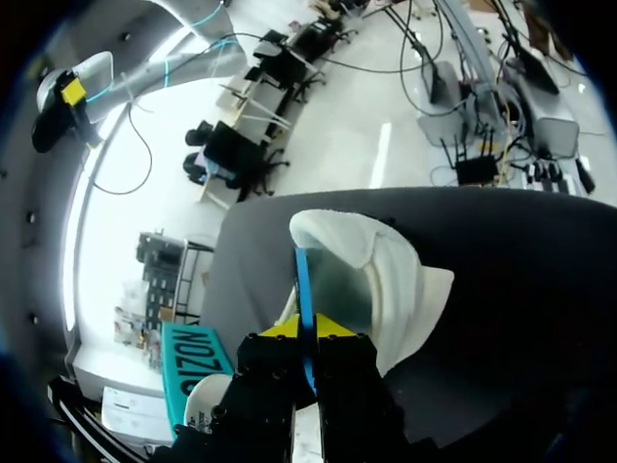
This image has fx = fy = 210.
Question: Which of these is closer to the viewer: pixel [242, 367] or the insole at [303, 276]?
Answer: pixel [242, 367]

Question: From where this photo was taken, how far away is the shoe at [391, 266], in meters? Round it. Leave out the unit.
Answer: 0.10

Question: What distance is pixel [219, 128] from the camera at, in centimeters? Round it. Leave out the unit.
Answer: 168

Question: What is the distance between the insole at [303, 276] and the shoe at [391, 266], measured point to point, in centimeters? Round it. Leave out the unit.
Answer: 5

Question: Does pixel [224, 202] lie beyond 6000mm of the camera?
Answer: no

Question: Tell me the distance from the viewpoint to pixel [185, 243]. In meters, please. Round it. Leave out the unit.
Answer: 2.24

